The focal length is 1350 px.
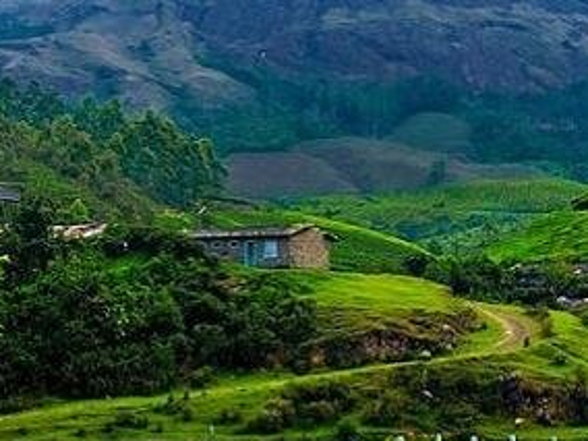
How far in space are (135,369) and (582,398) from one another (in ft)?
66.5

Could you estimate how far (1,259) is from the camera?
70015 mm

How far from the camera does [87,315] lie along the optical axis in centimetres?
6663

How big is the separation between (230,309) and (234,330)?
2.12 m

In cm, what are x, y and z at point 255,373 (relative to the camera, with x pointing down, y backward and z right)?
(741, -6561, -187)

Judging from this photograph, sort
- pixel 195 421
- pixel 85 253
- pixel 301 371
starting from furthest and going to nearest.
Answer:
pixel 85 253 > pixel 301 371 > pixel 195 421

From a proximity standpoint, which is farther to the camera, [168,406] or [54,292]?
[54,292]

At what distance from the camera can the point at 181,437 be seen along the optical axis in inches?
2084

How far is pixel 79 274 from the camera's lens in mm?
70179

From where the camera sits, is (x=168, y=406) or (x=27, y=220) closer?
(x=168, y=406)

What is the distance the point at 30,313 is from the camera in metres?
67.6

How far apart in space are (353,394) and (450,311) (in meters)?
16.7

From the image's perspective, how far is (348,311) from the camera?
71203 millimetres

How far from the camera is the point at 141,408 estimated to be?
5748 centimetres

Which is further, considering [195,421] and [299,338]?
[299,338]

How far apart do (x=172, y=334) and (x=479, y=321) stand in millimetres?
17741

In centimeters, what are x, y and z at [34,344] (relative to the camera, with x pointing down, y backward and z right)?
(612, -6545, -1273)

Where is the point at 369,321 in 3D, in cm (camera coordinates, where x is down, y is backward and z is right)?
(515, -6956, 379)

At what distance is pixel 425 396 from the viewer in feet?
193

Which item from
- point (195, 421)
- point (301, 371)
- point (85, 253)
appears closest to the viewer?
point (195, 421)

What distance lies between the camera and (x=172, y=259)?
7817 cm

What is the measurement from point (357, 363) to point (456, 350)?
5092 millimetres

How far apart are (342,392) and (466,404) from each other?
208 inches
